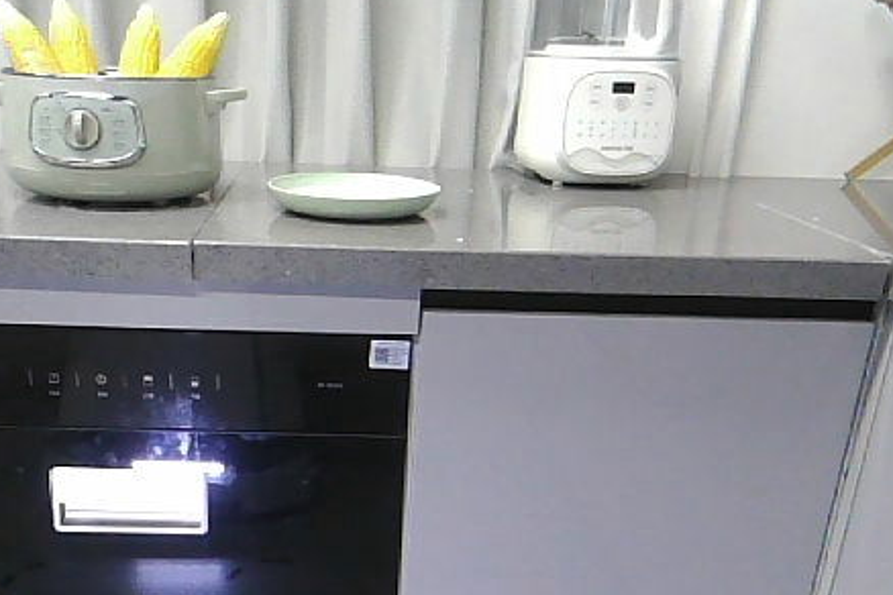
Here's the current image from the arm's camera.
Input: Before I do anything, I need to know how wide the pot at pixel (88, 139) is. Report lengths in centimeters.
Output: 12.7 cm.
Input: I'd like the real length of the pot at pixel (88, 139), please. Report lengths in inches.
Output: 9.1 in.
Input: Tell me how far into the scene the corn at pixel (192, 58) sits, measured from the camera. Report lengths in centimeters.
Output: 112.7 cm.
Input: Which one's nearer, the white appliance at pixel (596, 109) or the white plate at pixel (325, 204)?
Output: The white plate.
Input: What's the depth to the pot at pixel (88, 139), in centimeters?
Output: 105.5 cm.
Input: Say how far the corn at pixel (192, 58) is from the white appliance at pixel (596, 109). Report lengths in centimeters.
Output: 52.6 cm.
